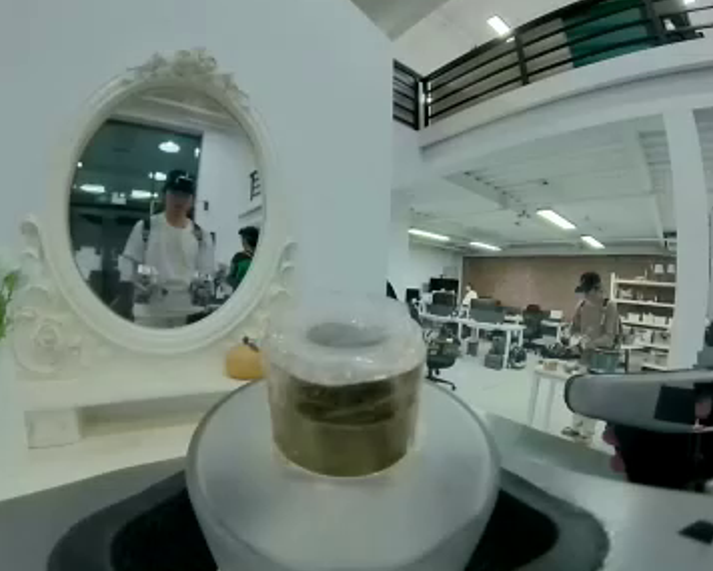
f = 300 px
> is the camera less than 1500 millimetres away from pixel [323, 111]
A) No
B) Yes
B
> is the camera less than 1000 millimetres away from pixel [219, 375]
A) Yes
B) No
A
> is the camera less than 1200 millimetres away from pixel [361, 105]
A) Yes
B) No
A
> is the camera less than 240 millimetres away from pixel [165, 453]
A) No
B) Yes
A
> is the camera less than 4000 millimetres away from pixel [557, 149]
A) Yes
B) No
A
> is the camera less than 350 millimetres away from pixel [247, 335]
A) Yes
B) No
B
